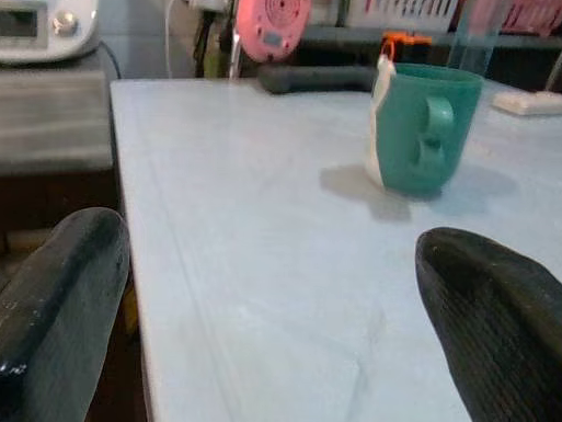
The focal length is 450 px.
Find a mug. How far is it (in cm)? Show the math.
Pixel: (416, 126)
Edge pixels: (370, 120), (466, 138)
Apparent span = √((466 - 370)² + (138 - 120)²) = 98 px
Physical span ≈ 7.4 cm
Distance = focal length × physical span / apparent span = 450 × 7.4 / 98 = 34.0 cm
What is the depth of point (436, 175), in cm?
34.6
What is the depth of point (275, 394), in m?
0.189
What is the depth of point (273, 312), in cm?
23.5
